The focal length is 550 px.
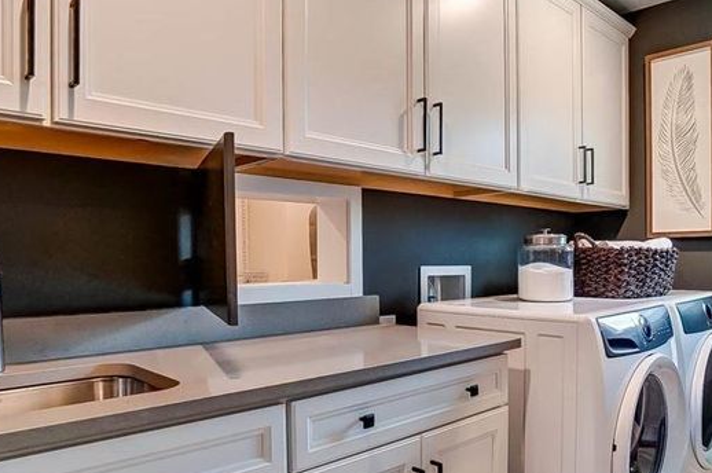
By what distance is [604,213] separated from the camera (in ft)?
9.97

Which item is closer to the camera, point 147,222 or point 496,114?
point 147,222

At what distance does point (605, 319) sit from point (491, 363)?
1.24 feet

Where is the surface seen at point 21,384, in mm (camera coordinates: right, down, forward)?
(-696, 315, 1262)

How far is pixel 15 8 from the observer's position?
115 centimetres

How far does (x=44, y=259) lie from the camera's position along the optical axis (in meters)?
1.47

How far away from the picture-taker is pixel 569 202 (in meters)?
2.68

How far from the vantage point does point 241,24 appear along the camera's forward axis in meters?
1.42

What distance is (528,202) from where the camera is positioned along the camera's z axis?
2638 mm

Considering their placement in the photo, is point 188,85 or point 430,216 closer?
point 188,85

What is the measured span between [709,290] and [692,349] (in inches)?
32.5

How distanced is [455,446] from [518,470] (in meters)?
0.39

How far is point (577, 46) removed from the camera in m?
2.47

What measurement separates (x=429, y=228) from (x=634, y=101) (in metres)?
1.52

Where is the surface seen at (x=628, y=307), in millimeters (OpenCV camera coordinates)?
(949, 246, 1795)

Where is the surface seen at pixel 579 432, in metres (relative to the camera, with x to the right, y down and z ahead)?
(0.67, 0.58, 1.55)

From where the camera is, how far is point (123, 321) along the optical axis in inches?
59.7

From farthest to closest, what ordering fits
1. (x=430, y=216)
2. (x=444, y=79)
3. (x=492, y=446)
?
(x=430, y=216) → (x=444, y=79) → (x=492, y=446)

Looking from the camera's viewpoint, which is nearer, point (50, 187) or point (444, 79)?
point (50, 187)

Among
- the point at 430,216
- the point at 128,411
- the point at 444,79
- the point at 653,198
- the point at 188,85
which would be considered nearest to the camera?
the point at 128,411

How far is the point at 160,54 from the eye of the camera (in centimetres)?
130

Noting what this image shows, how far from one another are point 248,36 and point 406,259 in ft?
3.60

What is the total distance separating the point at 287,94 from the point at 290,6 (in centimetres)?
23
